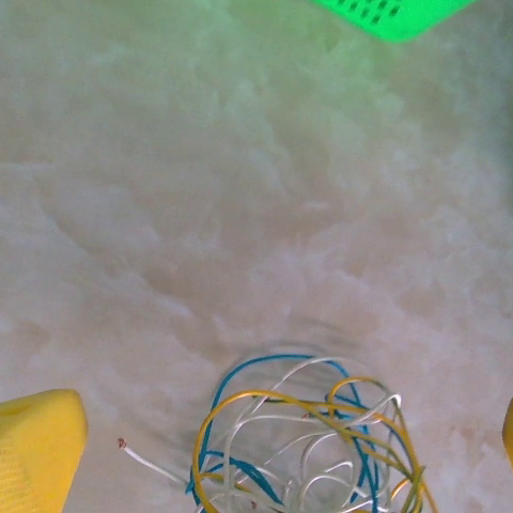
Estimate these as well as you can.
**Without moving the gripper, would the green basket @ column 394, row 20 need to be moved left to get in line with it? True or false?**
True.

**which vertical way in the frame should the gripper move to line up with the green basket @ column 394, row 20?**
up

